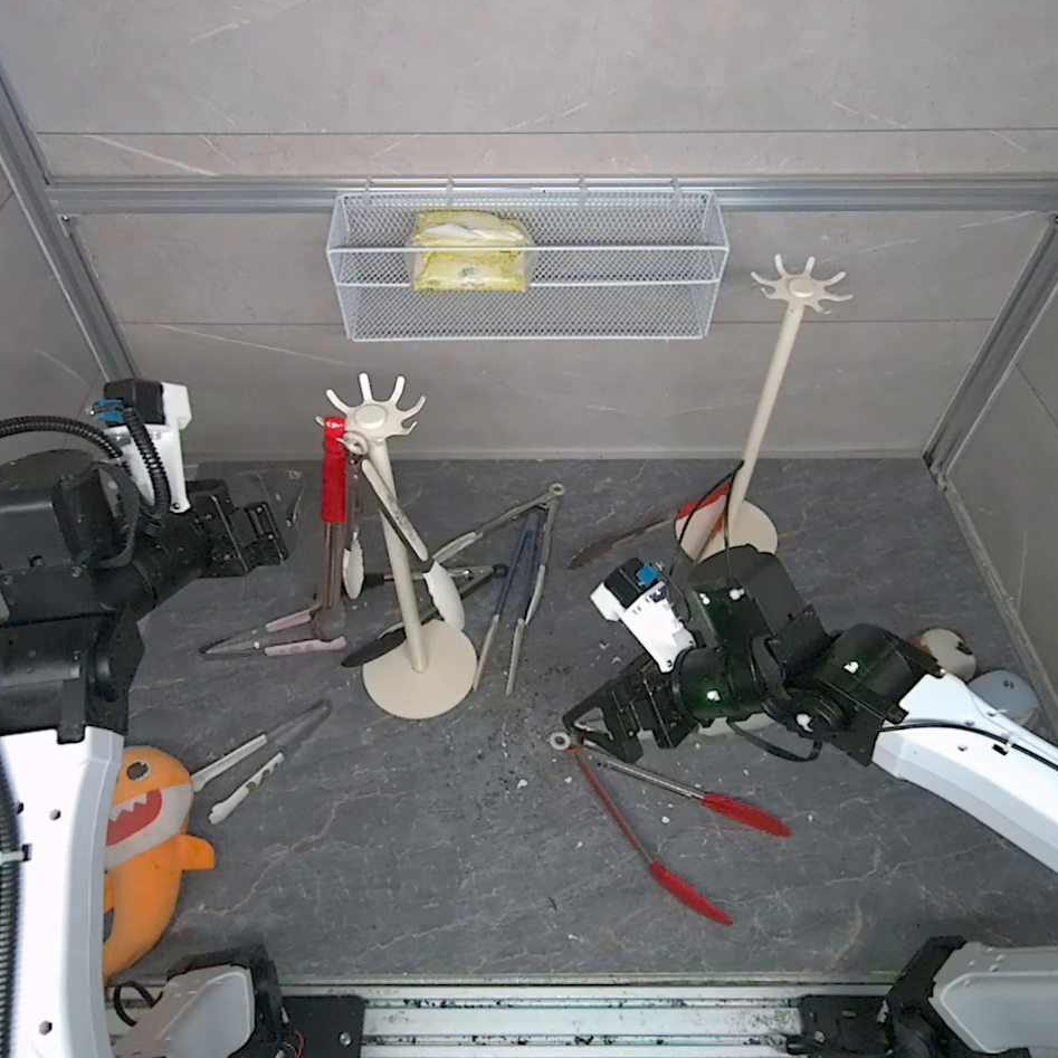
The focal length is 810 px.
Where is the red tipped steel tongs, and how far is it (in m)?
(741, 812), 0.909 m
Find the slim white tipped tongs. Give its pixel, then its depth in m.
(201, 777), 0.906 m
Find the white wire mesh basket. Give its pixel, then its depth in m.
(649, 270), 0.906 m
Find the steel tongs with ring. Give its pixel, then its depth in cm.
(554, 491), 117.6 cm
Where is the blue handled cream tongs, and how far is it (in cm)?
(536, 545), 111.9 cm
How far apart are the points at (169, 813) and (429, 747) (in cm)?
28.0
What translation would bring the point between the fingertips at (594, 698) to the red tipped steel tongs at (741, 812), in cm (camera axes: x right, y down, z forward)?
18.0, 16.1, 16.3
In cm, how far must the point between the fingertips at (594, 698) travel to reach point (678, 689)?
11.2
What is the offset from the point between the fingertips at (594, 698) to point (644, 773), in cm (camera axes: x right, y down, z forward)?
7.2, 11.7, 16.2
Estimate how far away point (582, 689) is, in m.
0.99
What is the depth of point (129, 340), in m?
1.11
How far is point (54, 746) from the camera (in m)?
0.41
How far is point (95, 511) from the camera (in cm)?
47.7
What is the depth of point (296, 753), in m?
0.94
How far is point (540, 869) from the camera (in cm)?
85.3
